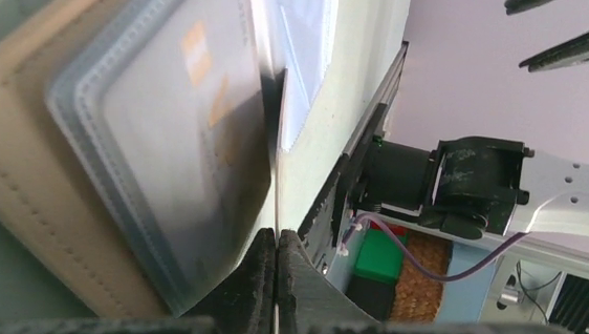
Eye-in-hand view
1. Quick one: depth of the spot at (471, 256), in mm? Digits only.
793
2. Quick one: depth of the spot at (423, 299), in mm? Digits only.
769
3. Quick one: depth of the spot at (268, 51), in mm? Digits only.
129
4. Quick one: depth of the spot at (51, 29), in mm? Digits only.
63
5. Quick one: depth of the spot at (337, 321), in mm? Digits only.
74
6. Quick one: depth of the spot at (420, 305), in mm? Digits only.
765
